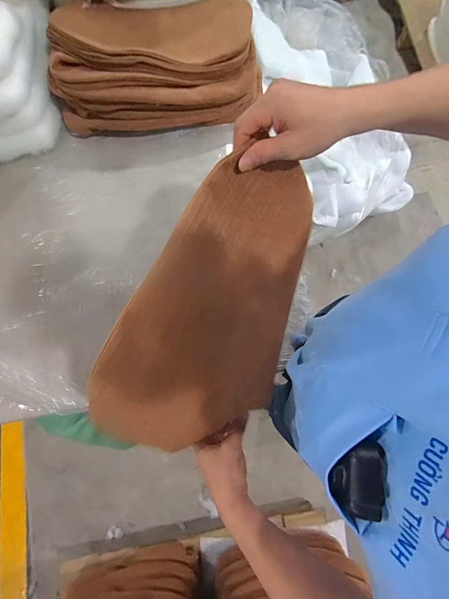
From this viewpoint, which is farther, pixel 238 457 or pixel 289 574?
pixel 238 457

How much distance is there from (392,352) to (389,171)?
1341 millimetres

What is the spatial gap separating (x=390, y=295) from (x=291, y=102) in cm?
22.1

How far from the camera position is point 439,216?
151.3 cm

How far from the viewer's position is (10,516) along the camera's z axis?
4.133 feet

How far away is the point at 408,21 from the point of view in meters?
1.659

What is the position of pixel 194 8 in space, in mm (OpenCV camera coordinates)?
(-76, -709, 725)

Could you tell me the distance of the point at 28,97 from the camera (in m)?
0.613

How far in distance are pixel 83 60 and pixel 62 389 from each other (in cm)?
70.6

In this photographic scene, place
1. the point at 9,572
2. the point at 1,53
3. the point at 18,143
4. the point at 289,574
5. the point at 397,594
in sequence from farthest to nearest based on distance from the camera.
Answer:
the point at 9,572
the point at 18,143
the point at 1,53
the point at 289,574
the point at 397,594

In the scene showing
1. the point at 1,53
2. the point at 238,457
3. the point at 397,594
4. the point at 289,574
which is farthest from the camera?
the point at 1,53

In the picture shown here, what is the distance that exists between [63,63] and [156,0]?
1.065ft

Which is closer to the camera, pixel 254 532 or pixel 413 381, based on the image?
pixel 413 381

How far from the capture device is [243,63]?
26.78 inches

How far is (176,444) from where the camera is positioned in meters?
0.420

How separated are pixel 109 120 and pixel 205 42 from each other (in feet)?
1.022

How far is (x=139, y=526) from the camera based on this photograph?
1217 mm

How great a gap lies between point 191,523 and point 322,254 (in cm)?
130.8

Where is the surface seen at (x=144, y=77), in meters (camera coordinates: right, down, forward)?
(-0.177, -0.489, 0.650)

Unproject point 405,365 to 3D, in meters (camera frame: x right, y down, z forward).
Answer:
(0.131, 0.048, 0.225)

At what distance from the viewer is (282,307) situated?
433 millimetres

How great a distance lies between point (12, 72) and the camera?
569 millimetres

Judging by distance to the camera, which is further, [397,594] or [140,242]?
[140,242]
